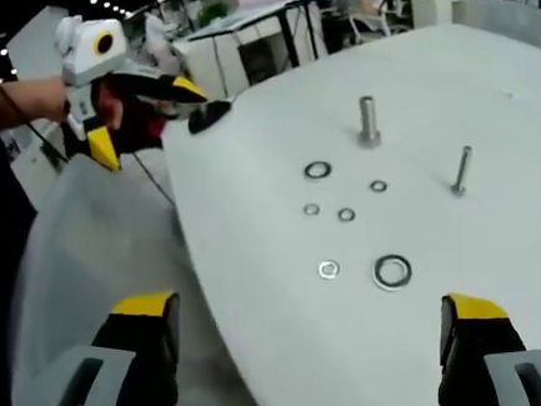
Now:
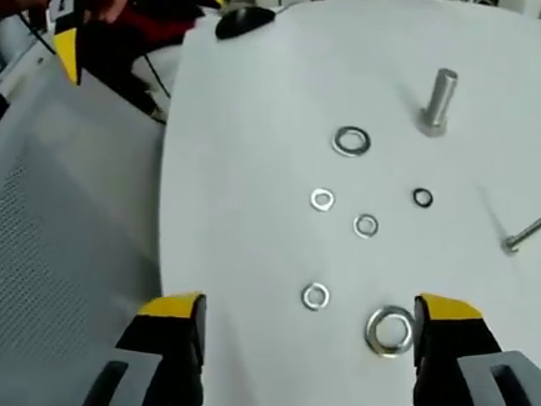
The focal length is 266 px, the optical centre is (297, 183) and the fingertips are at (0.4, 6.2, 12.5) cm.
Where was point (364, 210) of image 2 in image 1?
[341, 207]
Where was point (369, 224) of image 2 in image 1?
[347, 213]
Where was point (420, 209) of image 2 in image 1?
[380, 193]
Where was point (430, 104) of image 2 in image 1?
[363, 126]
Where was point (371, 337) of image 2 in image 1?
[378, 280]
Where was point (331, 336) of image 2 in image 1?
[349, 289]
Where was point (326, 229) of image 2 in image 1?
[319, 226]
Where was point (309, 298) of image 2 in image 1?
[324, 272]
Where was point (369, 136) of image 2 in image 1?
[328, 163]
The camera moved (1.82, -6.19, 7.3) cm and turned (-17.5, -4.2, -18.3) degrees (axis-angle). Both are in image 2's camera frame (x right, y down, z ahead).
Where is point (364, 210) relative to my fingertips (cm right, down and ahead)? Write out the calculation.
In image 1: (341, 207)
Lens distortion: small
Corrected for the turn = (341, 207) rotated by (17.5, 4.2, 18.3) degrees = (365, 142)
Shift in y = 142 − 210 = -68 px
Pixels from centre = 142 − 183 = -41 px
Depth = (focal length × move down − pixels from centre × move ahead) ÷ shift = (266 × (-6.19) − (-41) × 7.3) ÷ (-68) = (-1646.54 − (-299.3)) ÷ (-68) = -1347.24 ÷ (-68) = 19.8 cm
Right of the camera = (x − centre x) × depth ÷ focal length = (364 − 297) × 19.8 ÷ 266 = 5.0 cm
Down from the camera = (y − centre y) × depth ÷ focal length = (210 − 183) × 19.8 ÷ 266 = 2.0 cm
Offset = (right, down, depth) − fingertips = (5.0, 2.0, 19.8) − (0.4, 6.2, 12.5) = (4.6, -4.2, 7.3) cm
Is that point where the fingertips would close? no
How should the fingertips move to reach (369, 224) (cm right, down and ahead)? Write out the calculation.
In image 1: (347, 213)
Lens distortion: small
Corrected for the turn = (347, 213) rotated by (17.5, 4.2, 18.3) degrees = (368, 150)
Shift in y = 150 − 224 = -74 px
Pixels from centre = 150 − 183 = -33 px
Depth = (focal length × move down − pixels from centre × move ahead) ÷ shift = (266 × (-6.19) − (-33) × 7.3) ÷ (-74) = (-1646.54 − (-240.9)) ÷ (-74) = -1405.64 ÷ (-74) = 19.0 cm
Right of the camera = (x − centre x) × depth ÷ focal length = (369 − 297) × 19.0 ÷ 266 = 5.1 cm
Down from the camera = (y − centre y) × depth ÷ focal length = (224 − 183) × 19.0 ÷ 266 = 2.9 cm
Offset = (right, down, depth) − fingertips = (5.1, 2.9, 19.0) − (0.4, 6.2, 12.5) = (4.7, -3.3, 6.5) cm
Is that point where the fingertips would close? no
